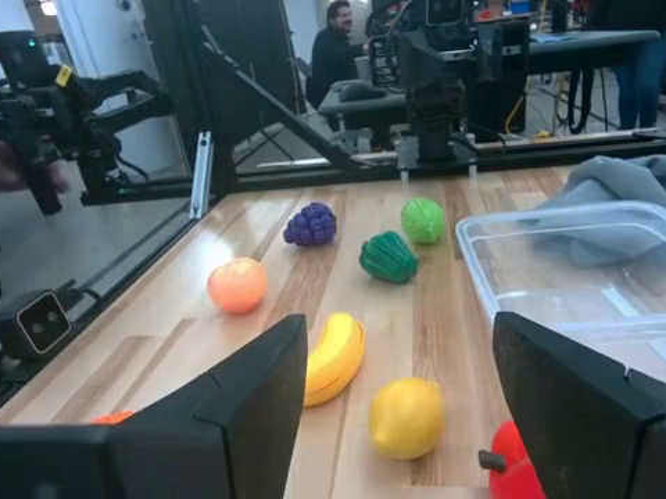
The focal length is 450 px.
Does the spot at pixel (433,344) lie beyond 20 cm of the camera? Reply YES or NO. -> YES
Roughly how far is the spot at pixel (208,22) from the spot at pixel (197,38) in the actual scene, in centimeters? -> 6.4 cm
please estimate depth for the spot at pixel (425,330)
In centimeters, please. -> 36.8 cm
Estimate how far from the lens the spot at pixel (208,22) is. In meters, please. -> 0.732 m
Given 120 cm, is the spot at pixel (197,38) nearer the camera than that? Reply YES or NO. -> YES
